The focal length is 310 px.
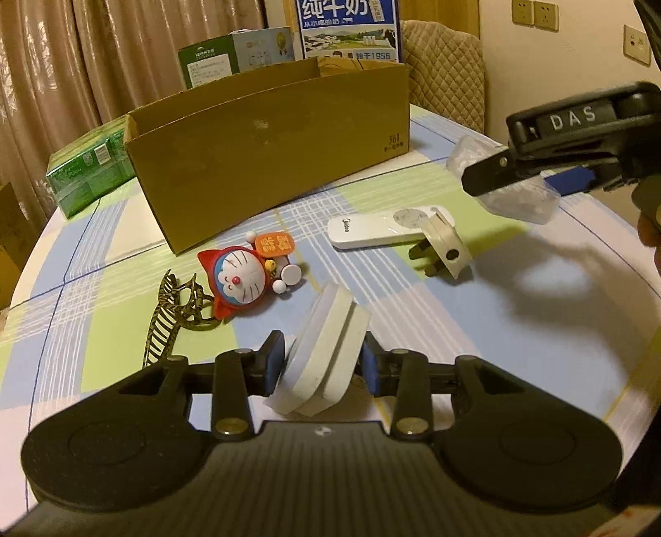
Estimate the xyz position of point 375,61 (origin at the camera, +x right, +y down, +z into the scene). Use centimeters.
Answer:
(7.3, -28.1, 36.1)

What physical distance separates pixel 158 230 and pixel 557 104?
0.388m

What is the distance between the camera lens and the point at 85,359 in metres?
0.203

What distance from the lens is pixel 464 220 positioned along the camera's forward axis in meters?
0.284

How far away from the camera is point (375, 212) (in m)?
0.282

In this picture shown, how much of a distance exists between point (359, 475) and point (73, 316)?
1.098 ft

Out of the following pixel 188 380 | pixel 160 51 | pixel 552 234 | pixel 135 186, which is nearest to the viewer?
pixel 188 380

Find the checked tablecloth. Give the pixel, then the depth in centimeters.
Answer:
[474,322], 19.7 centimeters

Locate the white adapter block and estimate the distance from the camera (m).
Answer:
(326, 351), 0.119 m

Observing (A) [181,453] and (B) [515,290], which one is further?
(B) [515,290]

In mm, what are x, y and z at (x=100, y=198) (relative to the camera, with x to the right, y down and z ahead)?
(-403, -118, 444)

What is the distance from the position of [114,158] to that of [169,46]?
3.494 feet

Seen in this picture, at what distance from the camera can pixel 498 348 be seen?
0.178 meters

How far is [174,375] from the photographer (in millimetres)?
81

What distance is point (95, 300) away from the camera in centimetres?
25.9

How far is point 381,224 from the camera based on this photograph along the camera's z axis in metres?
0.270

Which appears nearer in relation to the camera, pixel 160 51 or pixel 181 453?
pixel 181 453

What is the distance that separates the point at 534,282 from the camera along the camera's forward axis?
0.213 metres

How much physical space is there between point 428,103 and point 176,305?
0.836 meters
